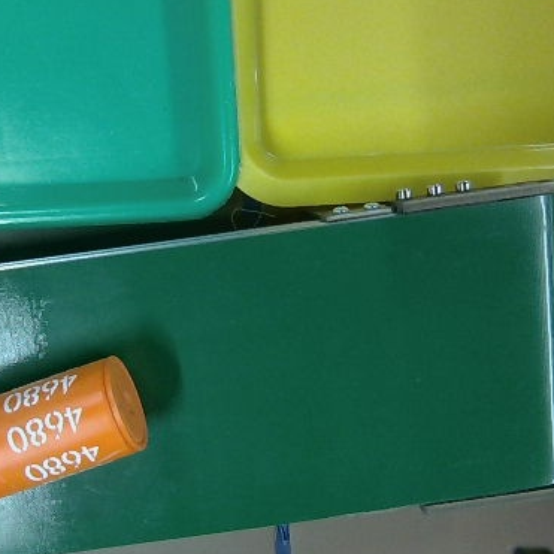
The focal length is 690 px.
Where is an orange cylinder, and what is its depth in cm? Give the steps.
Location: (67, 423)
Opposite edges: (28, 385), (59, 479)
Size in the image = √((59 - 28)² + (479 - 385)²) = 99 px
True size ≈ 4.5 cm
Depth = focal length × true size / size in the image = 690 × 4.5 / 99 = 31.4 cm
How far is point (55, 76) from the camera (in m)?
0.366
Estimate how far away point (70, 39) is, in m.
0.362
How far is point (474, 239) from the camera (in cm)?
32.9
